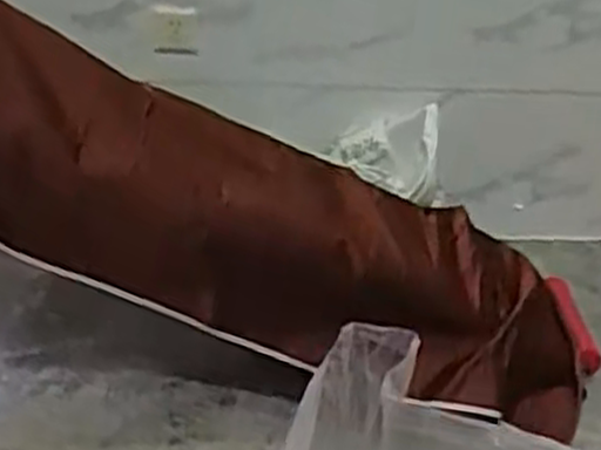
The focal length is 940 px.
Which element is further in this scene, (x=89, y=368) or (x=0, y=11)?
(x=89, y=368)

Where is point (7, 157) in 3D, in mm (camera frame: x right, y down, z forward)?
(-430, -99, 1408)

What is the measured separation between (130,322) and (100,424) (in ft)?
0.883

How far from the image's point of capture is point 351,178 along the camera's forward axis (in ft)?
6.005

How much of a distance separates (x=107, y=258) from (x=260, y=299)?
238mm

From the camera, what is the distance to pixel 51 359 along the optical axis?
174.9 cm

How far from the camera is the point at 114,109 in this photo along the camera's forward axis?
141.1 cm

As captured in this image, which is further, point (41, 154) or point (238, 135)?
point (238, 135)

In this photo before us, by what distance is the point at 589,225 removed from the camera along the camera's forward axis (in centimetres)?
205.9

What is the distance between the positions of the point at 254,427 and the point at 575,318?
638 mm

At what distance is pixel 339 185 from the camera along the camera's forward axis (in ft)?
5.935

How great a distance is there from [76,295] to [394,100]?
0.737m

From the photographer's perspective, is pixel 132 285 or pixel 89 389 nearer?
pixel 132 285

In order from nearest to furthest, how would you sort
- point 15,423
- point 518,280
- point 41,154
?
point 41,154
point 15,423
point 518,280

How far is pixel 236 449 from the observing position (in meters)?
1.612

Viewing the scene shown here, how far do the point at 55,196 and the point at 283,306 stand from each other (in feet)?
1.239

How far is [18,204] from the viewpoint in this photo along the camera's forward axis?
1405 mm

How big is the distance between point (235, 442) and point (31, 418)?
35.5 centimetres

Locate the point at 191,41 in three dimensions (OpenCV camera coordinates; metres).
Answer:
(-0.217, -0.367, 1.913)

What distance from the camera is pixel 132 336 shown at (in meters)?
1.838

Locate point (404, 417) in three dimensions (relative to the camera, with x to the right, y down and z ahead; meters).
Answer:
(0.073, 0.136, 0.658)

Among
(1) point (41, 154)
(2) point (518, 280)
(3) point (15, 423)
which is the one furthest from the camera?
(2) point (518, 280)

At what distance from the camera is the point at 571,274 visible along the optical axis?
83.31 inches
